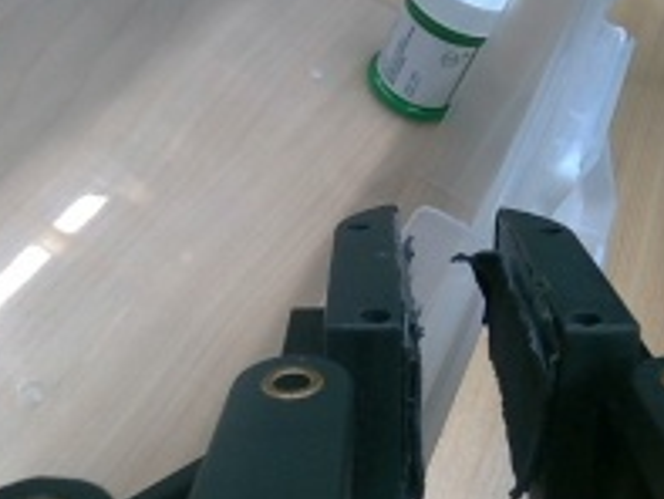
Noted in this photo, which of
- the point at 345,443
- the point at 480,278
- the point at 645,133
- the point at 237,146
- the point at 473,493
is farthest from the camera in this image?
the point at 645,133

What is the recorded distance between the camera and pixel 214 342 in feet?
0.682

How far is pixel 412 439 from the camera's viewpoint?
3.39 inches

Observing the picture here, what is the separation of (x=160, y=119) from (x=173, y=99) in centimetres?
1.1

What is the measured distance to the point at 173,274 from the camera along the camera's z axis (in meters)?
0.218

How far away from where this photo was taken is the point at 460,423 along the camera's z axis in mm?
212

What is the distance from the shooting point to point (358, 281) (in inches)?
3.71

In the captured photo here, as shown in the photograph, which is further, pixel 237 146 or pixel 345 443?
pixel 237 146

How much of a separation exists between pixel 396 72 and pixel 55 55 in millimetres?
119

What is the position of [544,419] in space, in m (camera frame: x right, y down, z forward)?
(0.024, 0.019, 0.081)

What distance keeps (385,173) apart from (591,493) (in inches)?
7.66

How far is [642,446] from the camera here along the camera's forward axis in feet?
0.225

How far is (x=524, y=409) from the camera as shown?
0.289 ft

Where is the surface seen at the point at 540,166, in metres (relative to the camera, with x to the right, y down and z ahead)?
(0.038, -0.015, 0.132)

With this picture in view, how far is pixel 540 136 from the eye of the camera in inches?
5.40

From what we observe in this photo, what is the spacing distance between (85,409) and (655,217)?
0.765 feet

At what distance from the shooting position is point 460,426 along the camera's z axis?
0.695 ft

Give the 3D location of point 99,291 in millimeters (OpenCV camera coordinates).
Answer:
(-64, 12, 208)

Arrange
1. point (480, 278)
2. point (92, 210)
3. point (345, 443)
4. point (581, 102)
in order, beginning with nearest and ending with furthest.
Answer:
point (345, 443) → point (480, 278) → point (581, 102) → point (92, 210)

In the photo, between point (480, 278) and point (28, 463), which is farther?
point (28, 463)

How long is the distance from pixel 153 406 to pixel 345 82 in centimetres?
15.6

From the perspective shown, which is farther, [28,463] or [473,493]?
[473,493]

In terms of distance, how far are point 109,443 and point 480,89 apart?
0.172m
